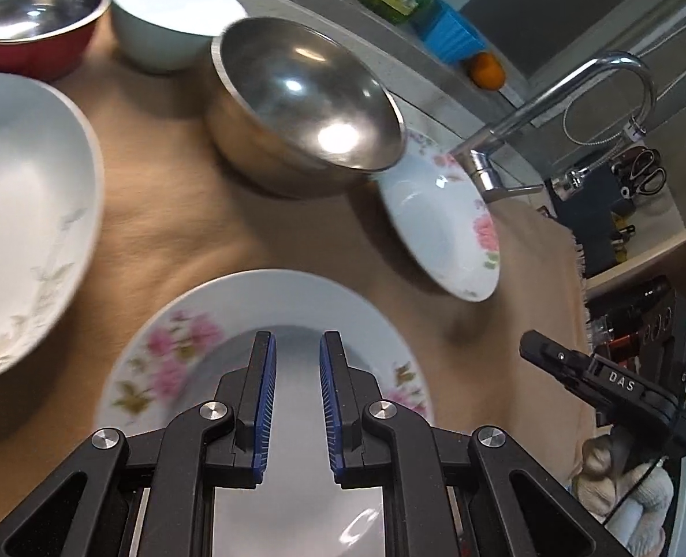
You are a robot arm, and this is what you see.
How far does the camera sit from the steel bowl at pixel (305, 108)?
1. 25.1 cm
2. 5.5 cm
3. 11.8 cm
1.
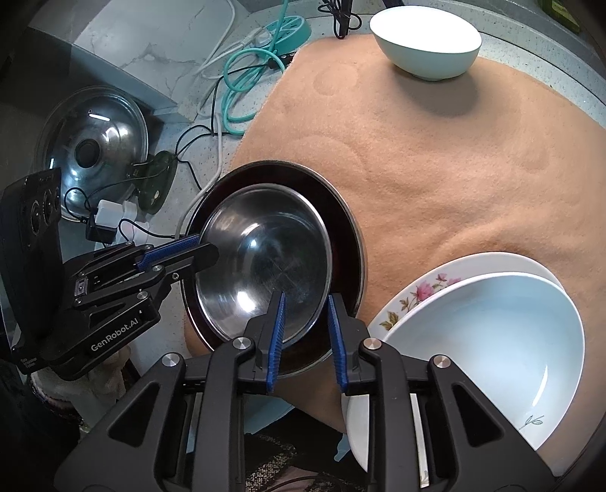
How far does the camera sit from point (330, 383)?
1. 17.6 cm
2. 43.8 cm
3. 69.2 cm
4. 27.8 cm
1.
